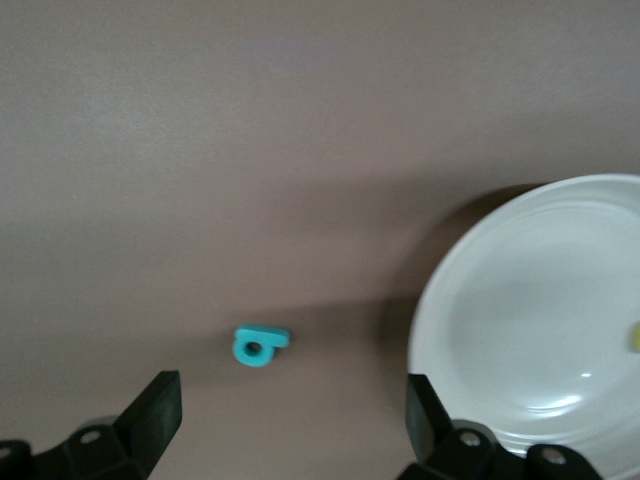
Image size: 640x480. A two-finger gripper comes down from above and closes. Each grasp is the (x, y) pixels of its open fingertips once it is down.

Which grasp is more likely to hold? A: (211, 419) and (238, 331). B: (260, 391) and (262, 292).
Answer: B

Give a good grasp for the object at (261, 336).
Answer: [[260, 377], [264, 310]]

